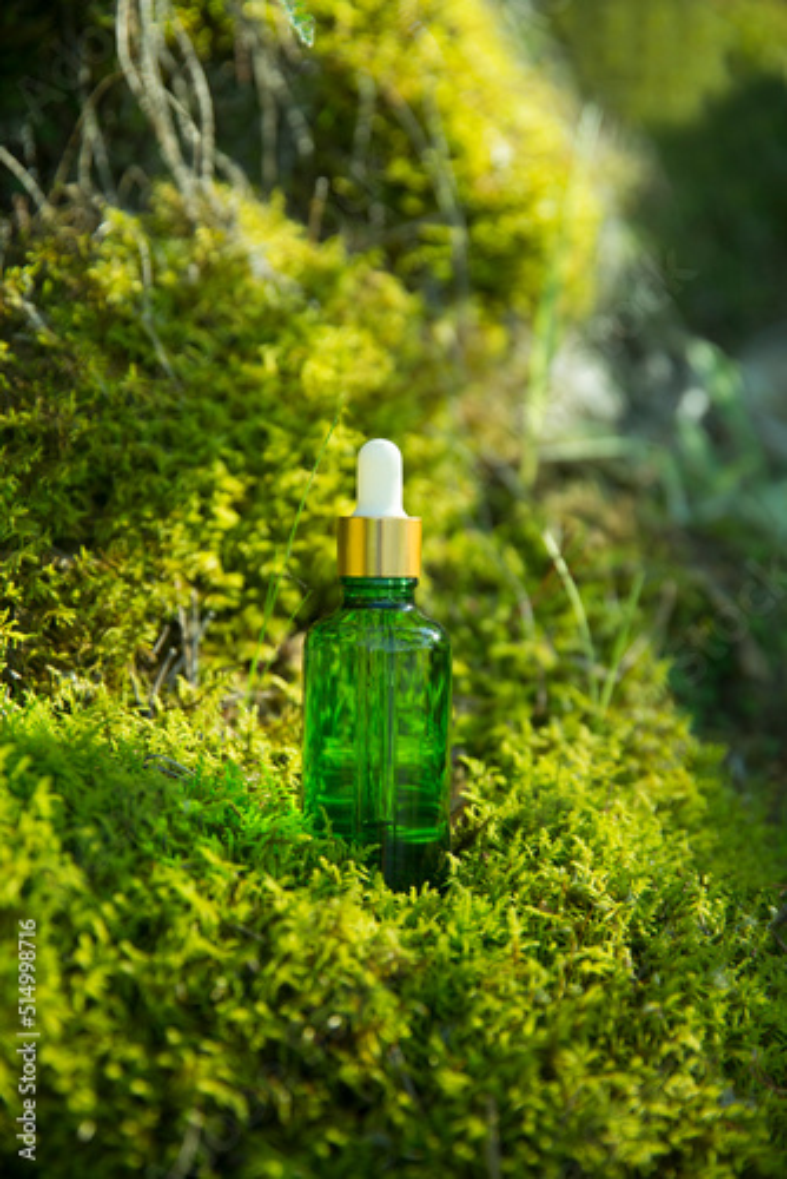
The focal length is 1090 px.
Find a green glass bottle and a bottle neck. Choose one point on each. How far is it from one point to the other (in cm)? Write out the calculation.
Green glass bottle: at (380, 689), depth ≈ 24.4 cm
Bottle neck: at (380, 590), depth ≈ 24.7 cm
Difference in the image plane ≈ 2.2 cm
Depth difference = 24.7 - 24.4 = 0.3 cm
Distance = sqrt(difference in the image plane^2 + depth difference^2) = sqrt(2.2^2 + 0.3^2) = 2.2 cm
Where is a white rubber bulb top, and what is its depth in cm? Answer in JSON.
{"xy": [380, 479], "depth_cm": 24.4}
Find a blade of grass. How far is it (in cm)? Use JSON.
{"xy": [281, 571], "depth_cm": 27.0}
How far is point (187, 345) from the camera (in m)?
0.31
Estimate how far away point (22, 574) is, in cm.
26.9
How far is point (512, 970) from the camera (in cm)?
21.9
